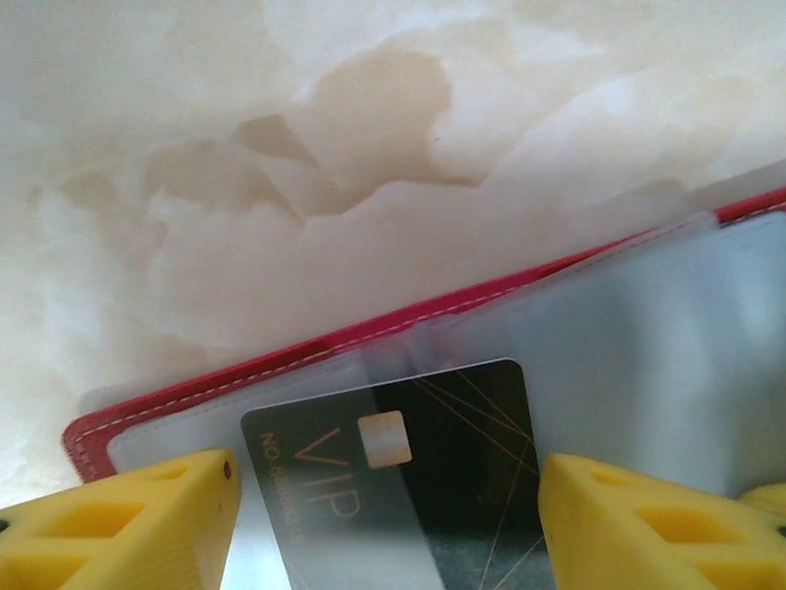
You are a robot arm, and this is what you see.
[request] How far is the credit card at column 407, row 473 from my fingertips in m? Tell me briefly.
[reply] That's about 0.004 m.
